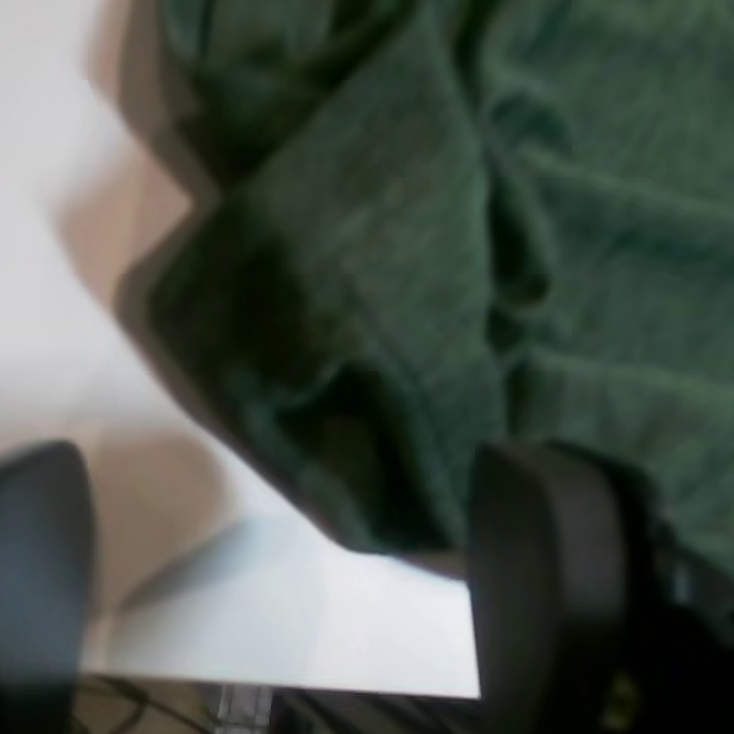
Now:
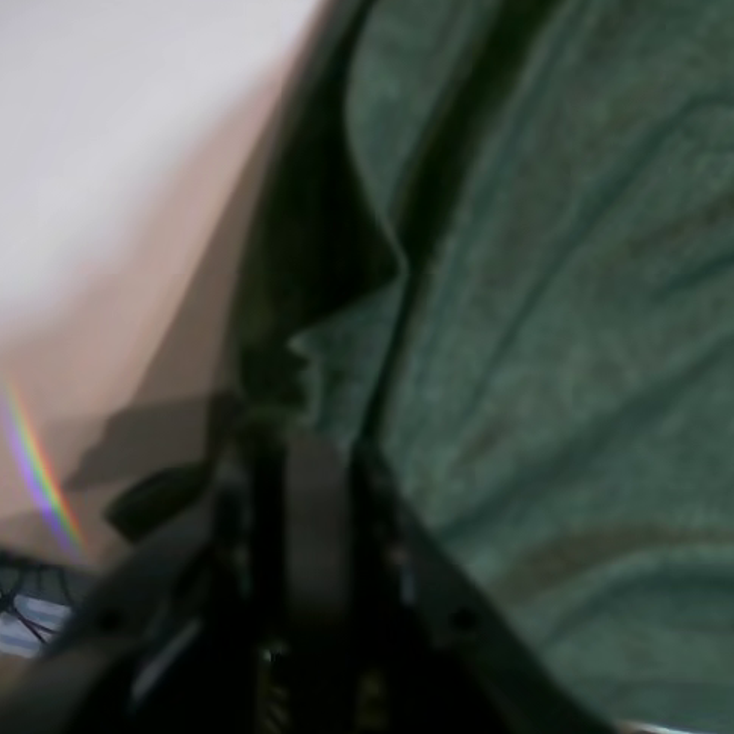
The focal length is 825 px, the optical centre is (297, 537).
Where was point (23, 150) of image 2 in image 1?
out of view
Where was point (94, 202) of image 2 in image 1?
out of view
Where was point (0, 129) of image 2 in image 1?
out of view
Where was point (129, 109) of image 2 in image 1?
out of view
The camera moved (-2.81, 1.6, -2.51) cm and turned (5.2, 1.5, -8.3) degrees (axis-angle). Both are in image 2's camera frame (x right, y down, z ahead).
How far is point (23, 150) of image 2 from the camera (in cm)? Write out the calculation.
Match in image 1: out of view, so can't triangulate
Depth by eye ≈ 14.1 cm
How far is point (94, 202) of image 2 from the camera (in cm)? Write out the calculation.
Match in image 1: out of view, so can't triangulate
Depth by eye ≈ 14.6 cm
